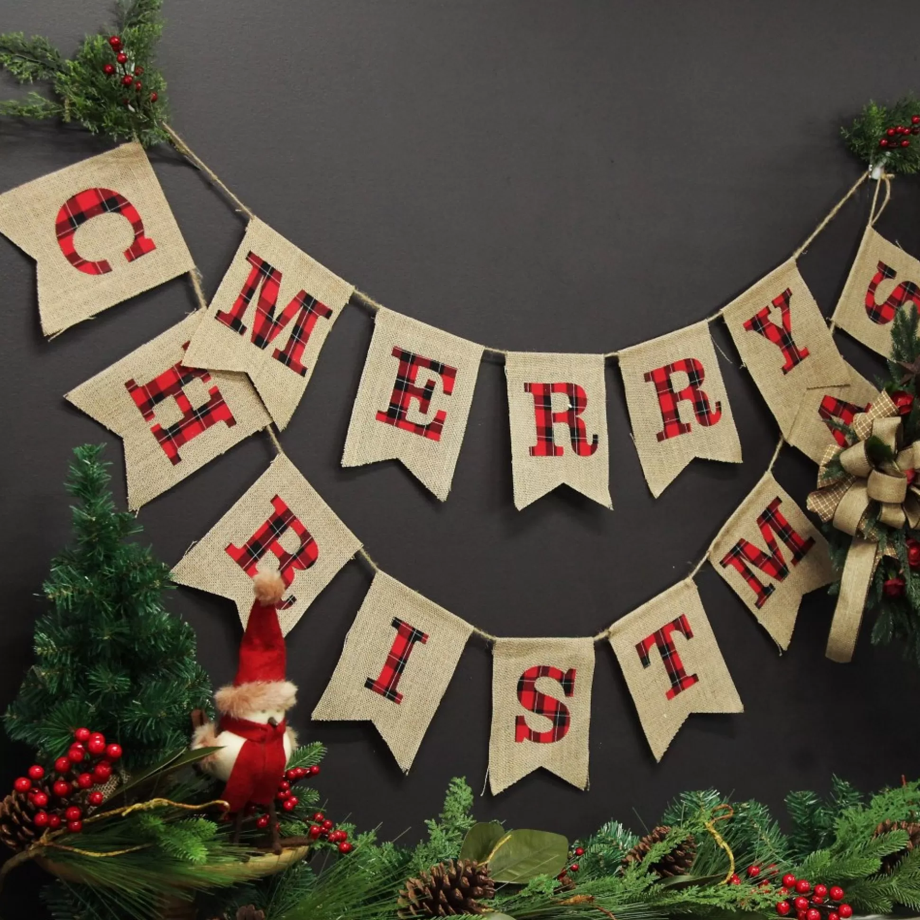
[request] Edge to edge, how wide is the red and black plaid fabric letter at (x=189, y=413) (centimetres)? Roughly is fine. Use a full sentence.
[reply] The estimated width of the red and black plaid fabric letter at (x=189, y=413) is 10 cm.
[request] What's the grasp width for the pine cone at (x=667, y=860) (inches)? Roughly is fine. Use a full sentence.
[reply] The pine cone at (x=667, y=860) measures 2 in across.
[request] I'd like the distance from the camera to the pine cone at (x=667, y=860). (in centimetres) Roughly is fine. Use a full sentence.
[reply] Along the camera's viewing axis, the pine cone at (x=667, y=860) is 142 cm out.
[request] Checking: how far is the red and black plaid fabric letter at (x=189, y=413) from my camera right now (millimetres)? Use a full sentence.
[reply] The z-distance from the camera to the red and black plaid fabric letter at (x=189, y=413) is 1420 mm.
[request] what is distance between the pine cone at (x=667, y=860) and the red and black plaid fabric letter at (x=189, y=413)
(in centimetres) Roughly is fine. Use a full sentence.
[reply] Measured in 3D, the distance from the pine cone at (x=667, y=860) to the red and black plaid fabric letter at (x=189, y=413) is 60 cm.
